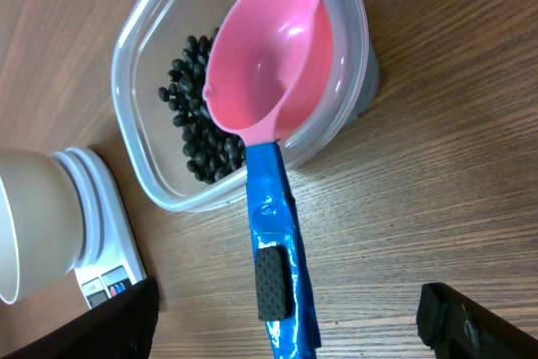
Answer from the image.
Prompt: How far away from the fingertips is the bowl at x=162, y=21? Round it.
Response: 17 centimeters.

Prompt: Is the scale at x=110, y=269 to your left, gripper-wise? Yes or no?
Response: Yes.

Prompt: Looking through the wrist camera, do I go up or down to face the pink scoop at x=271, y=53 head-on?
Response: Up.

Prompt: Does the end effector need a leftward or rightward shift to align with the pink scoop at x=271, y=53?
Response: Left.

Prompt: Determine if the end effector, advanced 30 centimeters along its pointing direction, would still be short of the pink scoop at x=271, y=53. Yes or no?
Response: No.

